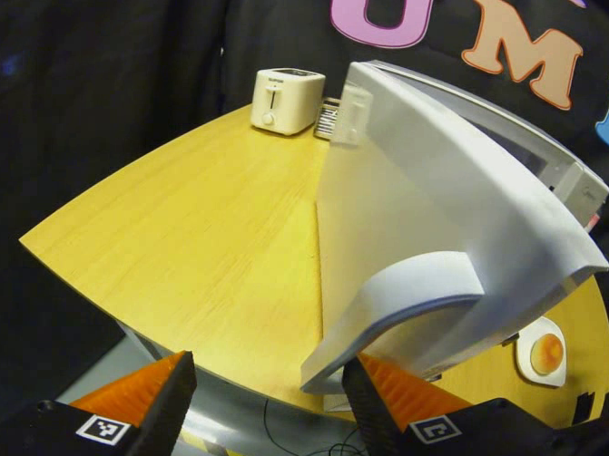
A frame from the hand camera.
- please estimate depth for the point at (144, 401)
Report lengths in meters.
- 0.08 meters.
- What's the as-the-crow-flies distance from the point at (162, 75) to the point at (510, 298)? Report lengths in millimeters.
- 837 millimeters.
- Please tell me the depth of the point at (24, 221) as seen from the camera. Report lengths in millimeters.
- 372 millimeters.
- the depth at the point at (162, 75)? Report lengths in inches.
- 24 inches.
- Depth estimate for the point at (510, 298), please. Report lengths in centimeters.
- 7 centimeters.
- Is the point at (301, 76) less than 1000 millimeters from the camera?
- Yes.
